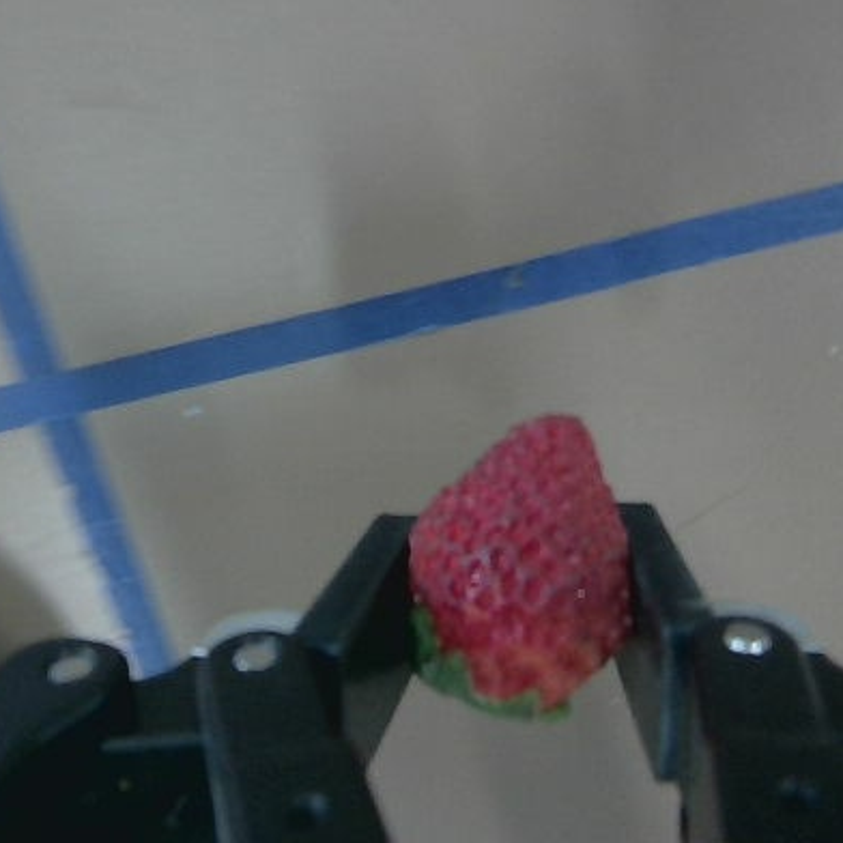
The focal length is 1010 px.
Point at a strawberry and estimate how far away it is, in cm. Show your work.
Location: (521, 547)
Endpoints: (507, 437), (533, 717)
Apparent size = sqrt((533 - 507)^2 + (717 - 437)^2) = 281 px
Physical size ≈ 3.8 cm
Distance = focal length * physical size / apparent size = 1010 * 3.8 / 281 = 13.7 cm
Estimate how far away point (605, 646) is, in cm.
13.0
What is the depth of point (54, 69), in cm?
18.8
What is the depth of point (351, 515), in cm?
21.9
